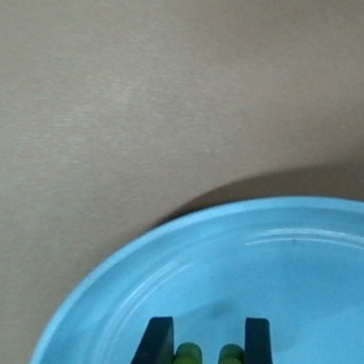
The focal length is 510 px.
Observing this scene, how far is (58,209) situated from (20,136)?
30mm

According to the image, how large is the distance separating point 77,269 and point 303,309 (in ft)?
0.28

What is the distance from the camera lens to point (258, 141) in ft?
0.57

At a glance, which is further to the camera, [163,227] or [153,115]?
[153,115]

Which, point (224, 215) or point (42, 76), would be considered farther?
point (42, 76)

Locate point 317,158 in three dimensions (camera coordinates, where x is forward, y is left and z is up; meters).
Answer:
(0.172, -0.047, 0.008)

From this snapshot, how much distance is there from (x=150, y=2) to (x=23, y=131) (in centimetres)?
6.6

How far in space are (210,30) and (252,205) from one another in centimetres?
6.2

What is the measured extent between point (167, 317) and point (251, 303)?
0.04m

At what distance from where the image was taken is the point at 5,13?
0.18 metres

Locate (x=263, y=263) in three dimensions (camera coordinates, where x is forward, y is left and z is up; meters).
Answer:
(0.177, -0.029, -0.029)

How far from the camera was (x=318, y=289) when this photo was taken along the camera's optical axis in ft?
0.58

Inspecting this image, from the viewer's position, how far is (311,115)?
169 mm

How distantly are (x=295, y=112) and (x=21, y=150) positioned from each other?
10.1 centimetres

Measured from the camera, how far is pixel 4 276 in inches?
8.14

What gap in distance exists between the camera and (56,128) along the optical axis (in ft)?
0.62

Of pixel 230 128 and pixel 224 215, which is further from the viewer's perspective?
pixel 230 128

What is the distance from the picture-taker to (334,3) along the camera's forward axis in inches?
6.27

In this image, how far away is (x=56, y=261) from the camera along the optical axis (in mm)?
201

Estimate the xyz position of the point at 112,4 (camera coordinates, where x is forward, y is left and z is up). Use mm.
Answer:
(174, 23, 60)

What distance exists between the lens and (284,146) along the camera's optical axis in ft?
0.57
